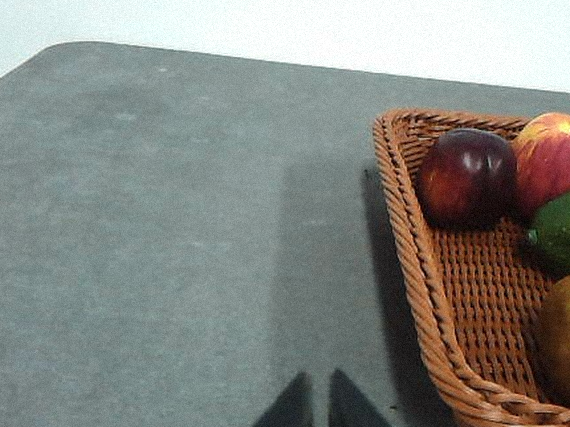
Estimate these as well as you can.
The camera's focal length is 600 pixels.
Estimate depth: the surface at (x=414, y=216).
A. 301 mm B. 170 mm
A
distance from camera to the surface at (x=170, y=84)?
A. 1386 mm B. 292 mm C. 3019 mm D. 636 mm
D
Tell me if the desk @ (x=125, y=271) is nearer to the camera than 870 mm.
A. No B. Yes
B
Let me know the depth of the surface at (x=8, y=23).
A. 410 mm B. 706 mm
B
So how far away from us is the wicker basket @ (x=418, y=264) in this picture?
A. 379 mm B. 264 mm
B
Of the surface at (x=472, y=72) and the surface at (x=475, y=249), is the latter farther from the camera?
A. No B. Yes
A
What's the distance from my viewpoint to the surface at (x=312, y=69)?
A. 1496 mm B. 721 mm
B
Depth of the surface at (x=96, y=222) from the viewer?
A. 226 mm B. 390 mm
B
